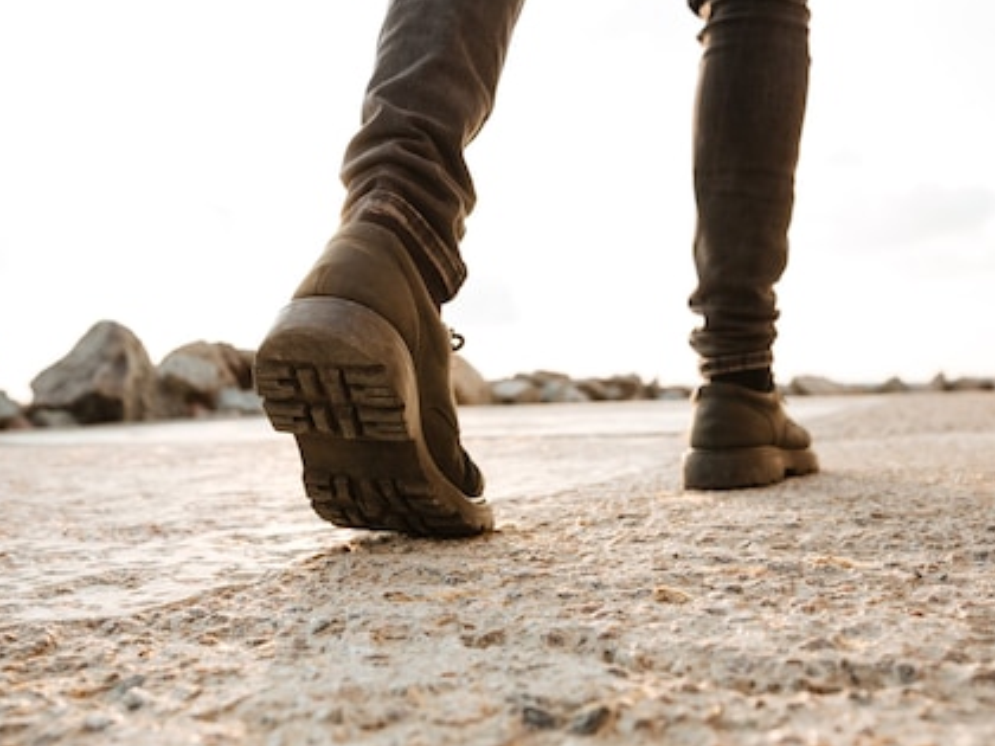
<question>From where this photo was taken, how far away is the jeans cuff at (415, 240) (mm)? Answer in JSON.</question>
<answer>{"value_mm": 824}</answer>
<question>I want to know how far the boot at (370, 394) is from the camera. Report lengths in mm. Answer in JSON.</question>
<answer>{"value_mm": 744}</answer>
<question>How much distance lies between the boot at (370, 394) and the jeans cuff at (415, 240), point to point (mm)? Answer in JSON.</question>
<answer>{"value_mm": 150}</answer>
